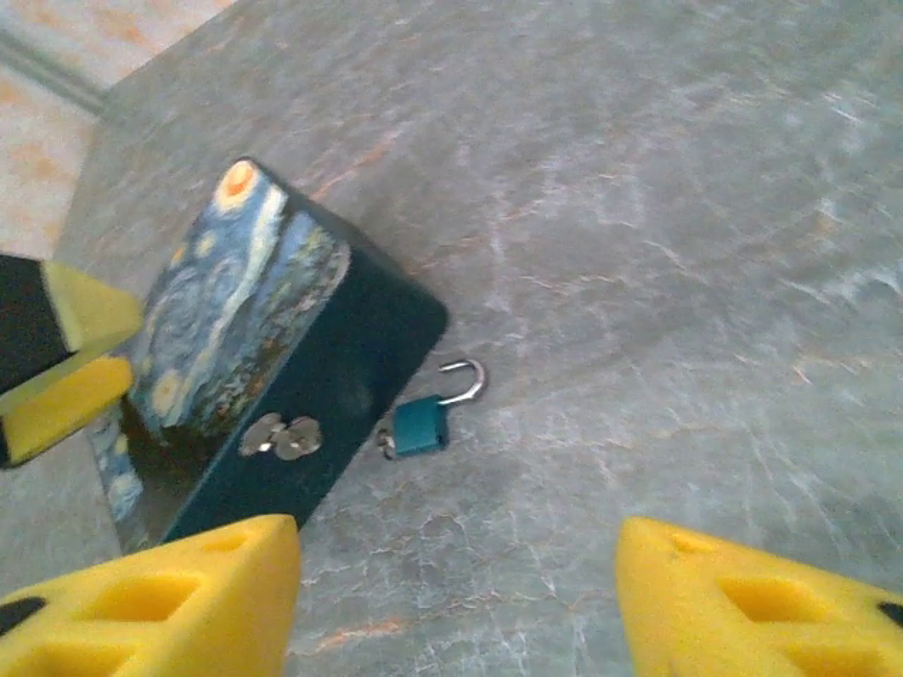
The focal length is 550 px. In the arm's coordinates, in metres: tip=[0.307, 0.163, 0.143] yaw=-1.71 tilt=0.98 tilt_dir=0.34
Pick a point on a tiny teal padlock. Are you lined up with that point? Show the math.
Tiny teal padlock: at (419, 425)
Spot straight below the gripper: (669, 545)
Error right in the image ≈ -0.101 m
Error up in the image ≈ 0.053 m
Image right, in the arm's axes = (cos(yaw), sin(yaw)) = (cos(-1.71), sin(-1.71)) = (-0.139, -0.990)
Image up, in the arm's axes = (-sin(yaw), cos(yaw)) = (0.990, -0.139)
Move = error right · image right + error up · image up = -0.101 · (-0.139, -0.990) + 0.053 · (0.990, -0.139) = (0.067, 0.093) m
Target = tip + move = (0.307, 0.163) + (0.067, 0.093) = (0.374, 0.256) m
Length of the move = √(0.067² + 0.093²) = 0.115 m
Lined up (within 0.02 m)? 0.115 ≥ 0.02, so no
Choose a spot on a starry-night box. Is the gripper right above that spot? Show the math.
Starry-night box: at (240, 318)
Spot straight below the gripper: (669, 545)
Error right in the image ≈ -0.151 m
Error up in the image ≈ 0.095 m
Image right, in the arm's axes = (cos(yaw), sin(yaw)) = (cos(-1.71), sin(-1.71)) = (-0.139, -0.990)
Image up, in the arm's axes = (-sin(yaw), cos(yaw)) = (0.990, -0.139)
Move = error right · image right + error up · image up = -0.151 · (-0.139, -0.990) + 0.095 · (0.990, -0.139) = (0.115, 0.136) m
Target = tip + move = (0.307, 0.163) + (0.115, 0.136) = (0.422, 0.299) m
Length of the move = √(0.115² + 0.136²) = 0.178 m
Lined up (within 0.02 m)? 0.178 ≥ 0.02, so no
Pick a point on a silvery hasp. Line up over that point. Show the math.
Silvery hasp: at (280, 437)
Spot straight below the gripper: (669, 545)
Error right in the image ≈ -0.140 m
Error up in the image ≈ 0.044 m
Image right, in the arm's axes = (cos(yaw), sin(yaw)) = (cos(-1.71), sin(-1.71)) = (-0.139, -0.990)
Image up, in the arm's axes = (-sin(yaw), cos(yaw)) = (0.990, -0.139)
Move = error right · image right + error up · image up = -0.140 · (-0.139, -0.990) + 0.044 · (0.990, -0.139) = (0.063, 0.132) m
Target = tip + move = (0.307, 0.163) + (0.063, 0.132) = (0.370, 0.295) m
Length of the move = √(0.063² + 0.132²) = 0.146 m
Lined up before the move (within 0.02 m)? 0.146 ≥ 0.02, so no
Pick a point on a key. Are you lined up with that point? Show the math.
Key: at (385, 443)
Spot straight below the gripper: (669, 545)
Error right in the image ≈ -0.127 m
Error up in the image ≈ 0.048 m
Image right, in the arm's axes = (cos(yaw), sin(yaw)) = (cos(-1.71), sin(-1.71)) = (-0.139, -0.990)
Image up, in the arm's axes = (-sin(yaw), cos(yaw)) = (0.990, -0.139)
Move = error right · image right + error up · image up = -0.127 · (-0.139, -0.990) + 0.048 · (0.990, -0.139) = (0.065, 0.119) m
Target = tip + move = (0.307, 0.163) + (0.065, 0.119) = (0.372, 0.282) m
Length of the move = √(0.065² + 0.119²) = 0.136 m
Lined up (within 0.02 m)? 0.136 ≥ 0.02, so no
